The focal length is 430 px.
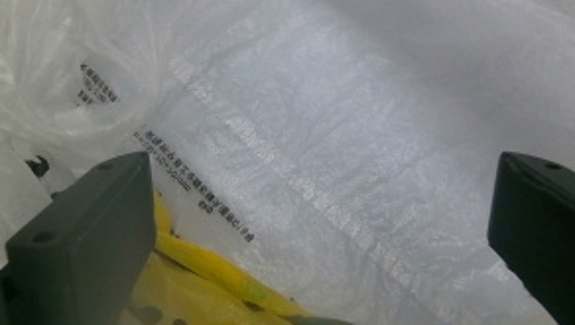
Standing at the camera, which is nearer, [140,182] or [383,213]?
[140,182]

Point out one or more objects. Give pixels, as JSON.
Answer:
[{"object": "clear plastic bag", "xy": [282, 136]}]

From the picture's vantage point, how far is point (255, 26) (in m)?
0.190

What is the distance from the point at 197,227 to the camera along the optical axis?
164mm

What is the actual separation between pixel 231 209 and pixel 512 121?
0.115 metres

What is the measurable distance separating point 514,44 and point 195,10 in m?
0.140

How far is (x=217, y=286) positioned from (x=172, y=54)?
0.109 meters

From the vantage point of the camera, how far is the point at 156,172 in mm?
172

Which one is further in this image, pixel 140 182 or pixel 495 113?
pixel 495 113

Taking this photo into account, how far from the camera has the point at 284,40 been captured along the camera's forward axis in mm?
186

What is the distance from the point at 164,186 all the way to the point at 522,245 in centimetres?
12.8

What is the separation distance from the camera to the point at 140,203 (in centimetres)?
9.1

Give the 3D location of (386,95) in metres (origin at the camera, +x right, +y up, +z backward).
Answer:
(0.041, 0.027, -0.174)

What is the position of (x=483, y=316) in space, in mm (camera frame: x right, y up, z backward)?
(66, -52, -145)

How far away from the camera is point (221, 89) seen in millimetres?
181

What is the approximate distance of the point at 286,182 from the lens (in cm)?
16.6

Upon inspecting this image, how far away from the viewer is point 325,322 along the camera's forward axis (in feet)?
0.448
